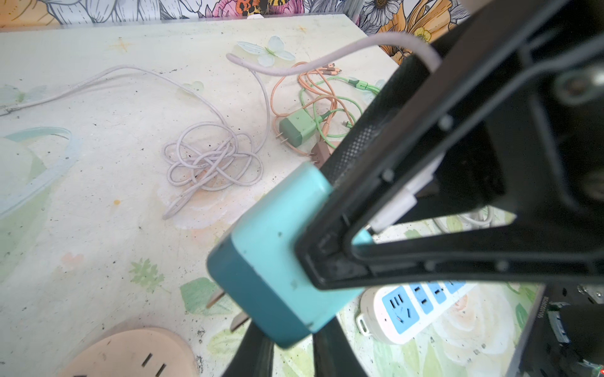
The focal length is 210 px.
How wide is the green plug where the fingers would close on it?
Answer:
2.0 inches.
